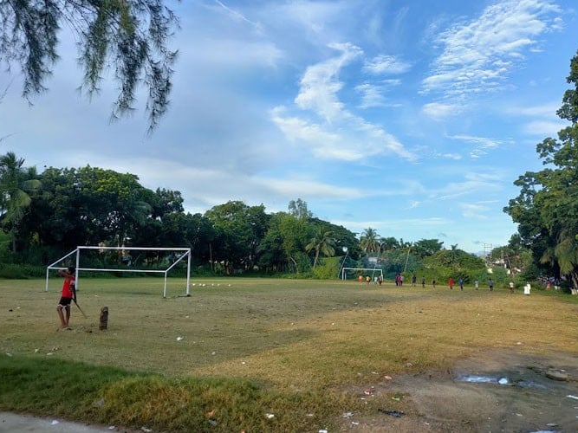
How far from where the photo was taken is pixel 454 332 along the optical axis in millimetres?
13675

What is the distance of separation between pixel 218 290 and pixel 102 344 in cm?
2143

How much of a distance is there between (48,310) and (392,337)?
11.1 metres

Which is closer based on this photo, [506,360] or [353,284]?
[506,360]

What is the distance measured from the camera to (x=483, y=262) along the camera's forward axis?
70112 millimetres

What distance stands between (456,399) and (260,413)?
9.24 ft

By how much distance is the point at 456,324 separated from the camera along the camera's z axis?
15.8 meters

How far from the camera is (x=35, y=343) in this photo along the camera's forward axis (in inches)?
374

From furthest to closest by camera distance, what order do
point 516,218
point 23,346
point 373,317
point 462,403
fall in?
point 516,218 → point 373,317 → point 23,346 → point 462,403

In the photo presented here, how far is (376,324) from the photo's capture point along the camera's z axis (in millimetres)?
14813

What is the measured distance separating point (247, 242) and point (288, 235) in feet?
20.9

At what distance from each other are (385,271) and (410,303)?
42.9 meters

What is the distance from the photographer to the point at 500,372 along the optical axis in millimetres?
8467

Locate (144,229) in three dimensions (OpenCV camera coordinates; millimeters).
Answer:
(-16505, 1535, 55326)

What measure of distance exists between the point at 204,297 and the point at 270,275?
176 feet

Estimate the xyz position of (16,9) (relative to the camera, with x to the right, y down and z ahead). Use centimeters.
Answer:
(-328, -248, 583)

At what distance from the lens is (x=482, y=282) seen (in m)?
60.6

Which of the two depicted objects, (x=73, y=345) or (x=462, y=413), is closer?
(x=462, y=413)

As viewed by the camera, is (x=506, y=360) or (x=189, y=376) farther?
(x=506, y=360)

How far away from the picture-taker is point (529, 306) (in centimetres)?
2660

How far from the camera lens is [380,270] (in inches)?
2501

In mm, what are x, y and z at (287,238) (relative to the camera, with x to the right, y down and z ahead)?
(-266, 3397, 74438)

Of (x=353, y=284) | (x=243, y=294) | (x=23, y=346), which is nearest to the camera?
(x=23, y=346)
